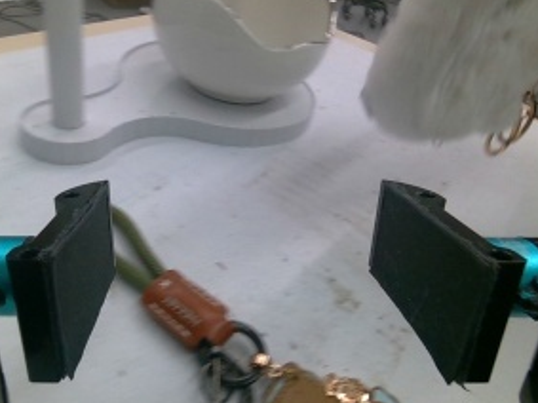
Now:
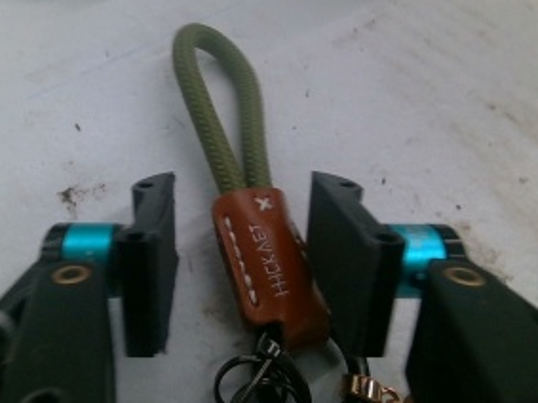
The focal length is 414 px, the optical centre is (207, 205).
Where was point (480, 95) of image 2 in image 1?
[330, 210]
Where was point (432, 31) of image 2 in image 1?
[298, 176]
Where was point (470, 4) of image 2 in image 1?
[317, 160]
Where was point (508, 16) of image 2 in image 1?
[338, 165]
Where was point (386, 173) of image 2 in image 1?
[286, 256]
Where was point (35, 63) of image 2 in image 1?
hidden
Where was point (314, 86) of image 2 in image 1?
[237, 211]
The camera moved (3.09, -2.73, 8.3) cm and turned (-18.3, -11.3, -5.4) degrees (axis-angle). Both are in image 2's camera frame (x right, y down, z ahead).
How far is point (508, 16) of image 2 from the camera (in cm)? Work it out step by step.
Same point in image 1: (338, 165)
Lens distortion: small
Without the rotation = (338, 165) rotated by (18.3, 11.3, 5.4) degrees = (463, 31)
Disparity in x = 463 − 508 = -45 px
Pixels from centre = 463 − 207 = 256 px
Depth = (focal length × move right − pixels from centre × move ahead) ÷ disparity = (414 × 3.09 − 256 × 8.3) ÷ (-45) = (1279.26 − 2124.8) ÷ (-45) = -845.54 ÷ (-45) = 18.8 cm
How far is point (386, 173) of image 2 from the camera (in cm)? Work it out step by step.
Same point in image 1: (286, 256)
Lens distortion: small
Without the rotation = (286, 256) rotated by (18.3, 11.3, 5.4) degrees = (378, 133)
Disparity in y = 133 − 173 = -40 px
Pixels from centre = 133 − 205 = -72 px
Depth = (focal length × move down − pixels from centre × move ahead) ÷ disparity = (414 × (-2.73) − (-72) × 8.3) ÷ (-40) = (-1130.22 − (-597.6)) ÷ (-40) = -532.62 ÷ (-40) = 13.3 cm
